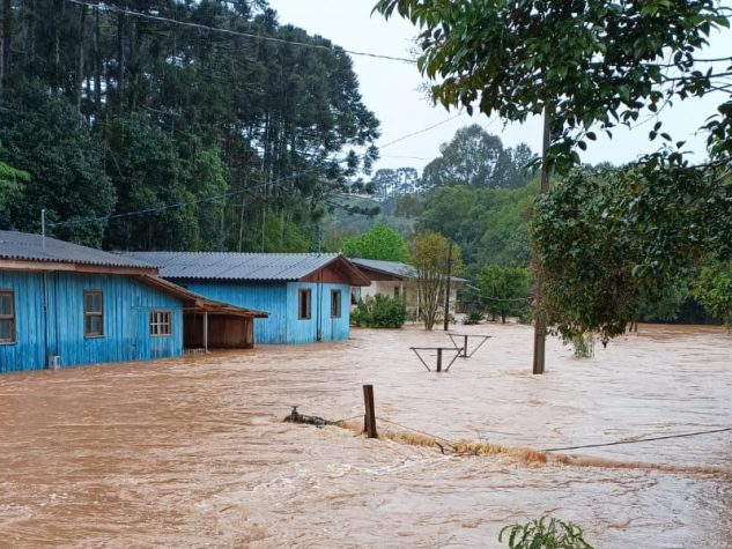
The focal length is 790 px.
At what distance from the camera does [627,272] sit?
7.94 metres

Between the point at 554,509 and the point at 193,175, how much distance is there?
36674 mm

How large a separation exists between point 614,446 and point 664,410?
4.14 meters

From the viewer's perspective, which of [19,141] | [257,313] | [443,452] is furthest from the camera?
[19,141]

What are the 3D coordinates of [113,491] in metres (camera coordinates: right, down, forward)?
(-2.80, 2.42, 8.62)

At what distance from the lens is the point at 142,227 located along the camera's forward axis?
3941 cm

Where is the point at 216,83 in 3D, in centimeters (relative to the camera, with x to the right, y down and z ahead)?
(-914, -1169, 4803)

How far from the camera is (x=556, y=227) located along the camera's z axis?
8.15 metres

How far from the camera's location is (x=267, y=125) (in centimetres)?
5614

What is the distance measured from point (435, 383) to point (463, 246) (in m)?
62.7

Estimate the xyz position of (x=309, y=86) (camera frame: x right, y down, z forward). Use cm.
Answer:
(-406, -1342, 5639)

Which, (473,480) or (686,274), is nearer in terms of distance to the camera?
(686,274)

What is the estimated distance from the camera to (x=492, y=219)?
7944 cm

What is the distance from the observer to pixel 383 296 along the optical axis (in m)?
45.3

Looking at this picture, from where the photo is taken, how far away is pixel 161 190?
38.7 metres

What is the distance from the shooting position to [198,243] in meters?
43.3

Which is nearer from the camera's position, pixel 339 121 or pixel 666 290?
pixel 666 290

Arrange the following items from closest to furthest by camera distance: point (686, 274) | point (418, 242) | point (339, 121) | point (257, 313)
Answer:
1. point (686, 274)
2. point (257, 313)
3. point (418, 242)
4. point (339, 121)

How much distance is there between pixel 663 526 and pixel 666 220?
11.1ft

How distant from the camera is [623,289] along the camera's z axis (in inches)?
320

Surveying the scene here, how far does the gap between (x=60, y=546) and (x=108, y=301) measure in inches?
593

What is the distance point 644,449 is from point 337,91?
2050 inches

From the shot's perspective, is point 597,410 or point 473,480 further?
point 597,410
